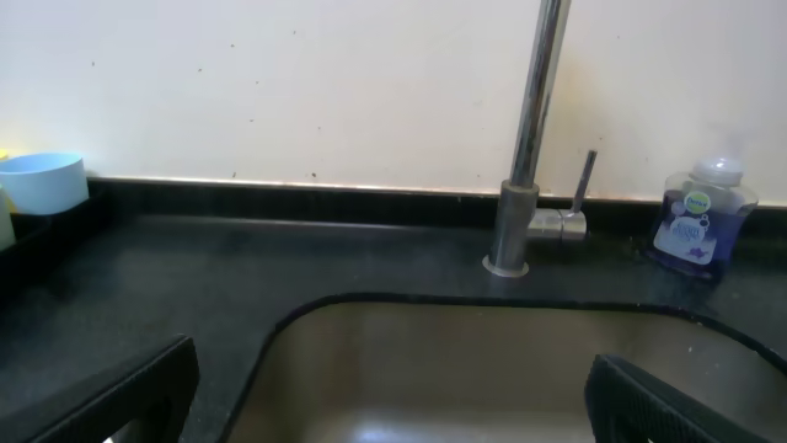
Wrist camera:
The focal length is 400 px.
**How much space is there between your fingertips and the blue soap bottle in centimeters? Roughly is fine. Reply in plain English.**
Straight-line range from the fingertips to the blue soap bottle: 45 cm.

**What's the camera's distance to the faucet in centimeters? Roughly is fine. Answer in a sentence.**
From the lens, the faucet is about 39 cm away.

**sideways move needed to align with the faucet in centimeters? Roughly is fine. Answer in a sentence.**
The off-center distance of the faucet from the gripper centerline is 12 cm to the right.

